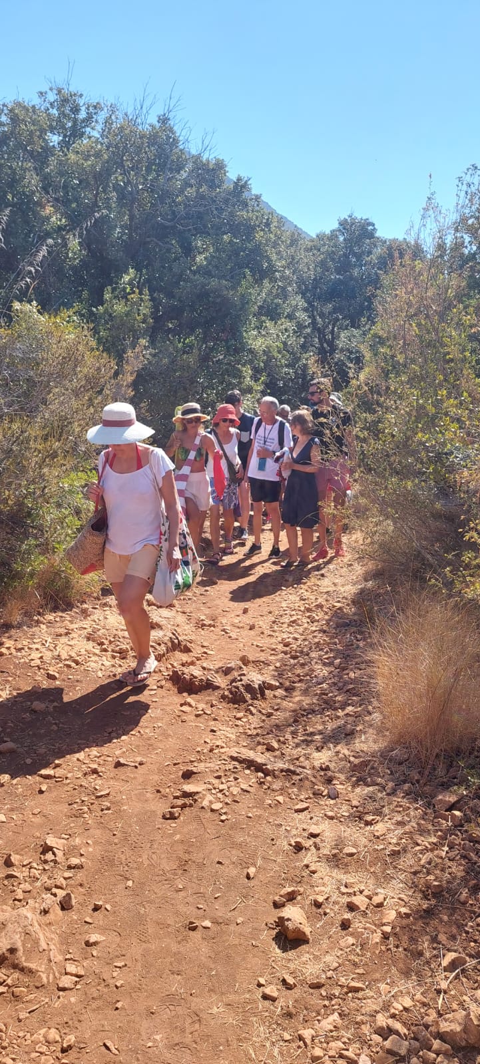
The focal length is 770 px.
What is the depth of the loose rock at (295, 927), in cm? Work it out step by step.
Opposite edges: (293, 906), (293, 942)
Actual size ≈ 12.8 cm
Apparent size = 942 − 906 = 36 px
Distance = focal length × actual size ÷ apparent size = 770 × 12.8 ÷ 36 = 273.8 cm
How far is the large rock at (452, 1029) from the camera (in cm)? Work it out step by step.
Opposite edges: (455, 1011), (455, 1048)
Actual size ≈ 10.9 cm
Apparent size = 1048 − 1011 = 37 px
Distance = focal length × actual size ÷ apparent size = 770 × 10.9 ÷ 37 = 226.8 cm
